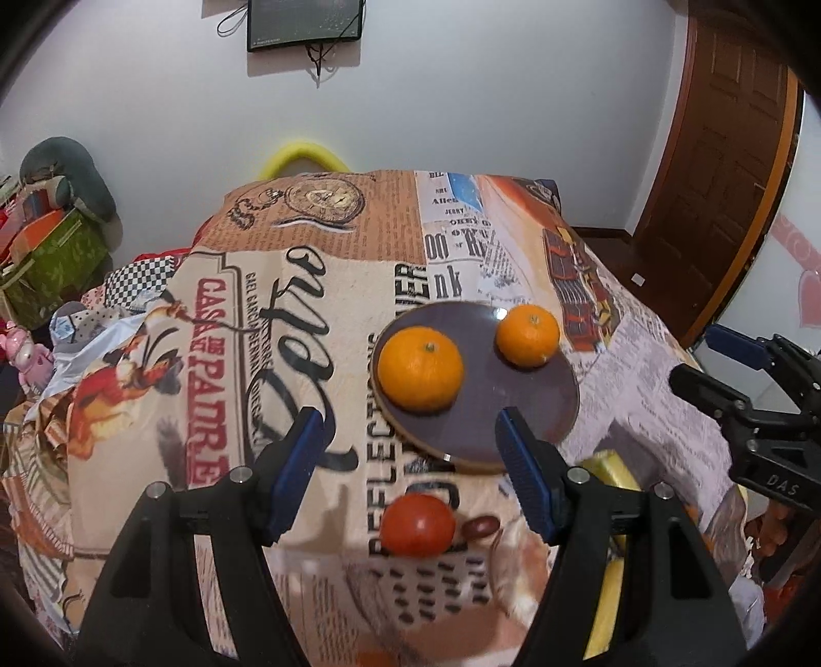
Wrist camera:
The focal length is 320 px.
If a loop walks image rows from top to bottom, which of the bigger-looking orange @ (420,371) or the red tomato @ (417,526) does it hit last? Answer: the red tomato
To drag the newspaper-print cloth @ (269,320) toward the centre of the photo, which way should it be pulled, right or left? Answer: right
